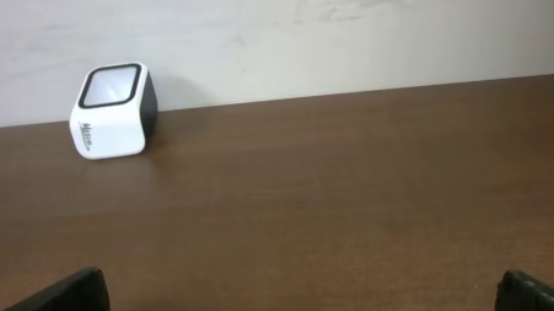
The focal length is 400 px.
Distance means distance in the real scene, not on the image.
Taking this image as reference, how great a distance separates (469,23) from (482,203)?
12.97 inches

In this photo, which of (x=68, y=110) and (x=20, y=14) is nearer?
(x=20, y=14)

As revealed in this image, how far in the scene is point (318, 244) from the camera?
1.136 feet

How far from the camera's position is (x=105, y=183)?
483 mm

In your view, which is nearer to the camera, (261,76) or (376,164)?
(376,164)

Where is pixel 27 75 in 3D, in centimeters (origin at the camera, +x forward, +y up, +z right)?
(63.5, 12.5, -38.7)

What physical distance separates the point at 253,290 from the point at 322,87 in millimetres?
388

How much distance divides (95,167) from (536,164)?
20.29 inches

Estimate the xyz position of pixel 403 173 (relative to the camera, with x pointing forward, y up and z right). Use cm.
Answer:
(41.8, -1.9, 13.5)

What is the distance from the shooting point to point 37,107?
2.171 feet

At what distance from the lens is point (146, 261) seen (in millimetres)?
360

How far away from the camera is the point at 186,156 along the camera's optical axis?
0.513 meters

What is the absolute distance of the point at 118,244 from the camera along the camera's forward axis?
0.385 m

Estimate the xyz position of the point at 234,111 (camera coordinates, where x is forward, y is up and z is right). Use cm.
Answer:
(61.8, 6.9, -6.5)

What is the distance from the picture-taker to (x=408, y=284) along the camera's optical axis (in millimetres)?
296

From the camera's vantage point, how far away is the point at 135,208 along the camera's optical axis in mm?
431

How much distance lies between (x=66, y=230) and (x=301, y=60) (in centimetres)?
38.3

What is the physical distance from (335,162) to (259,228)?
12.9 cm

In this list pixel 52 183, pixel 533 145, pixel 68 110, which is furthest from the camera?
pixel 68 110

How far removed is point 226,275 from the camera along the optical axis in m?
0.330

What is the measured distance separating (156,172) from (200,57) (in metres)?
0.210

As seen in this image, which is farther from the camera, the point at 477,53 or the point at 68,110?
the point at 68,110

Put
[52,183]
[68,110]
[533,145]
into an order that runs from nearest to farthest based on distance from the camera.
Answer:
[533,145]
[52,183]
[68,110]
